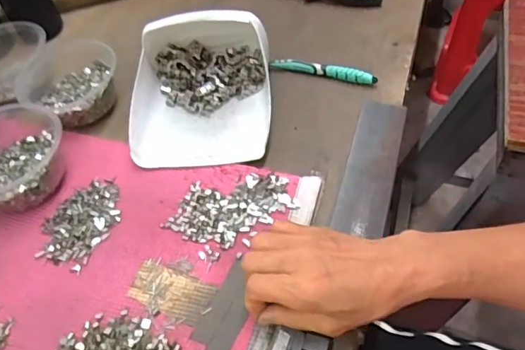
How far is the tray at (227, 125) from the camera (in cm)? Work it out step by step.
Edge pixels: (200, 11), (200, 167)
Actual size ≈ 17.4 cm
Apparent size = 167 − 11 = 156 px
Focal length ≈ 480 px
Depth = focal length × actual size / apparent size = 480 × 17.4 / 156 = 53.5 cm
